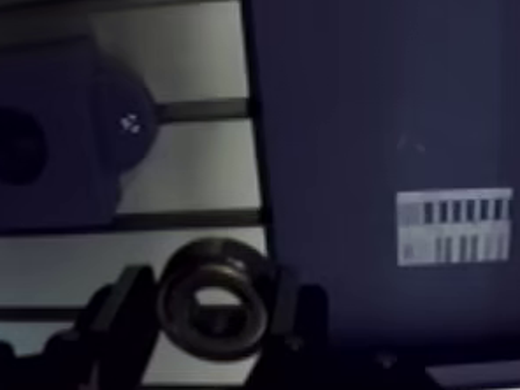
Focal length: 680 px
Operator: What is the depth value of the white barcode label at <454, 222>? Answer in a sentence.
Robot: The distance from the camera to the white barcode label at <454, 222> is 28.9cm.
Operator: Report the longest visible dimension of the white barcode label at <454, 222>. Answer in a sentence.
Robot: Tip to tip, the white barcode label at <454, 222> measures about 5.0cm.
